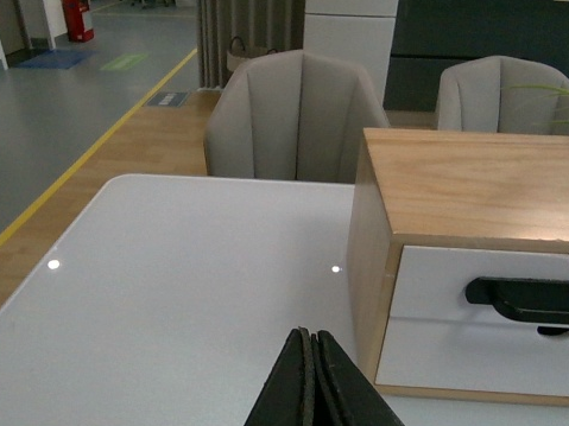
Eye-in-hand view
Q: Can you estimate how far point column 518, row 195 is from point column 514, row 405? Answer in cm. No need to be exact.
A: 23 centimetres
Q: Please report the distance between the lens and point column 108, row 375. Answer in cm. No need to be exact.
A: 52 centimetres
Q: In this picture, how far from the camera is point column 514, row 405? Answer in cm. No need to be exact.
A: 50 centimetres
